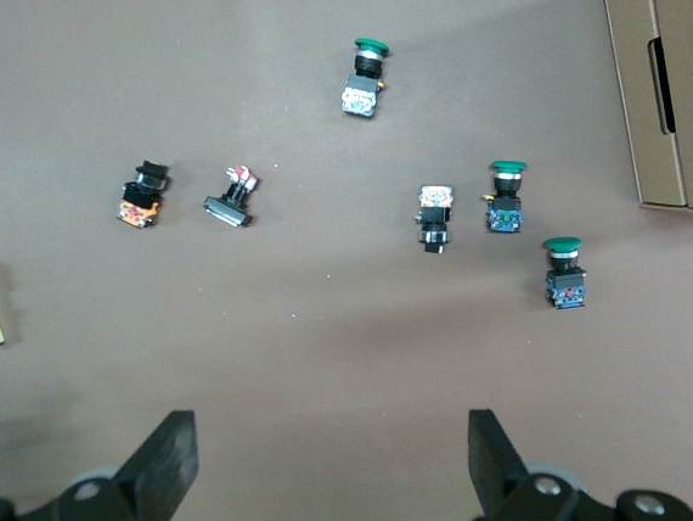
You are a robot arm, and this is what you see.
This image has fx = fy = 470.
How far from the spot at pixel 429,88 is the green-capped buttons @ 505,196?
Approximately 14.9 cm
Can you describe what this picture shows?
Six small switch-like parts, some with green caps, lie scattered on a plain greyish-brown surface, with dark gripper fingers at the bottom and part of a cardboard-coloured box at the top right.
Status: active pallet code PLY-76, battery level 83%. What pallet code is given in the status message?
The pallet code is PLY-76.
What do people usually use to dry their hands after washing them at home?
A towel
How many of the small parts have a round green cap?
Three of them
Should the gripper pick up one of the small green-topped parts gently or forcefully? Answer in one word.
Gently
